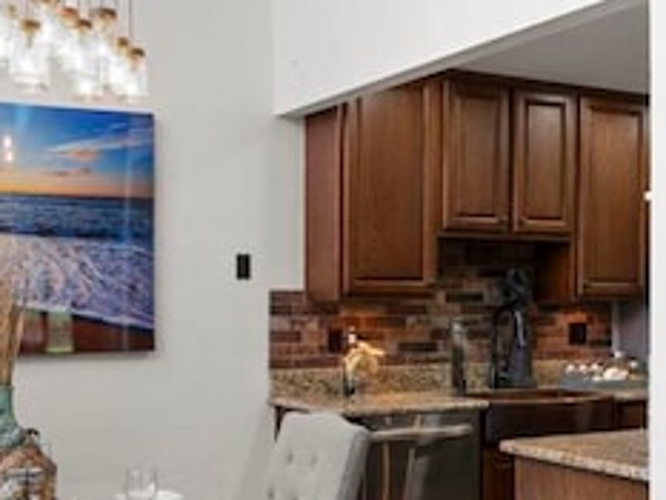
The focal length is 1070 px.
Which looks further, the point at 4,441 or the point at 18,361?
the point at 18,361

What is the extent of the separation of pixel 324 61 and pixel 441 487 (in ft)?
5.95

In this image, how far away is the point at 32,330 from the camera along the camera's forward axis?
411 cm

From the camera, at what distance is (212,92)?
15.0 ft

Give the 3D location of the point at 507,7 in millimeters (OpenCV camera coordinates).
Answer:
(524, -728, 3306)

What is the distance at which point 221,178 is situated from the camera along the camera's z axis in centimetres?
459

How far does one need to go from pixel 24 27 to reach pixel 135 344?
1.99 m

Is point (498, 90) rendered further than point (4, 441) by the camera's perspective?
Yes

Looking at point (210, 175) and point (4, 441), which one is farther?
point (210, 175)

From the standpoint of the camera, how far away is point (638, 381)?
543cm

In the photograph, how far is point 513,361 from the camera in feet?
17.6

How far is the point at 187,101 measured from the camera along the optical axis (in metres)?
4.52

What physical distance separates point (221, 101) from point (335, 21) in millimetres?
641

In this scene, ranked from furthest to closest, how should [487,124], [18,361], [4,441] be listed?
[487,124] > [18,361] > [4,441]

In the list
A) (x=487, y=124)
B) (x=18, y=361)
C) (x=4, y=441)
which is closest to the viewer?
(x=4, y=441)

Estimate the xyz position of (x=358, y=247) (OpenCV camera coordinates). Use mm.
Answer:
(108, -7, 4590)

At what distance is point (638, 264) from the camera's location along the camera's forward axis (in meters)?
5.51

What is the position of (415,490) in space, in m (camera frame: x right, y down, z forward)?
(0.34, 0.99, 4.36)

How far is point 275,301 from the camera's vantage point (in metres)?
4.71

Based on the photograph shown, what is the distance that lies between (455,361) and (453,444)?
2.43ft

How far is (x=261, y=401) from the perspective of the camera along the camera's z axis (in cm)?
463

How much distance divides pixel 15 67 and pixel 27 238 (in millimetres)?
1622

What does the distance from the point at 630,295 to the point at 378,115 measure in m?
1.81
